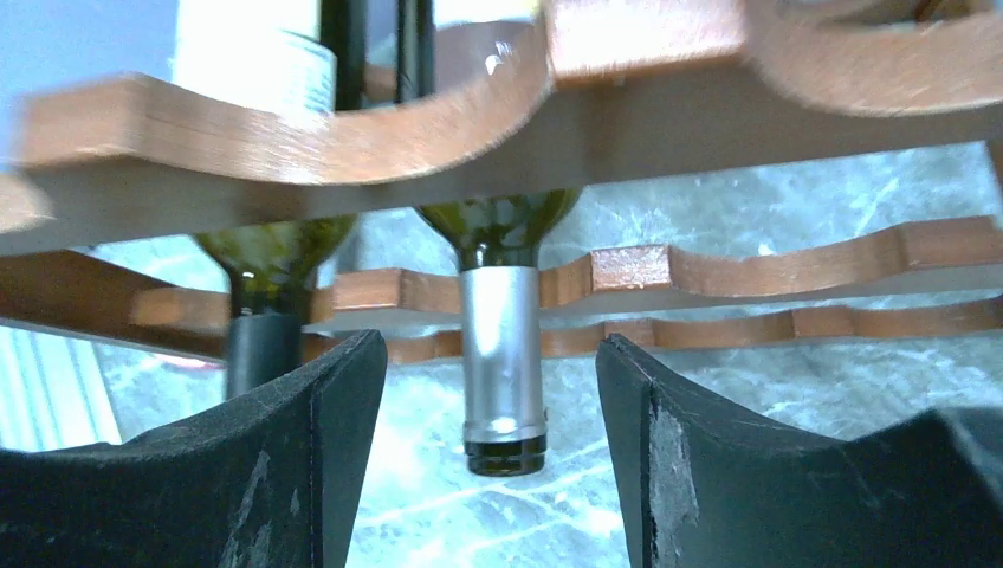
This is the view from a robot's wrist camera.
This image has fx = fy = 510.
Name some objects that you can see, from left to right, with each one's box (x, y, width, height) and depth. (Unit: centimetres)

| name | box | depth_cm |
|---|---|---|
| wooden wine rack | [0, 0, 1003, 359] | 7.4 |
| green wine bottle | [174, 0, 191, 398] | 19.1 |
| green wine bottle | [418, 189, 163, 288] | 17.7 |

